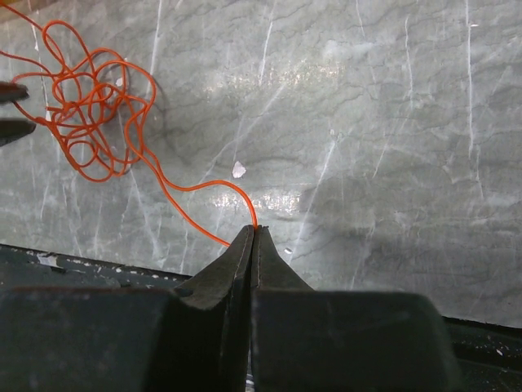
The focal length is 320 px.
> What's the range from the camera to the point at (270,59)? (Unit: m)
The camera is 0.167 meters from the point at (270,59).
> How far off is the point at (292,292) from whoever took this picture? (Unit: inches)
Close to 1.3 inches.
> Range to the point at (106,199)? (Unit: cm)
Its depth is about 24.3 centimeters.
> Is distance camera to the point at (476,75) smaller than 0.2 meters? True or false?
True.
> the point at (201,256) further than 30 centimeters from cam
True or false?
False.
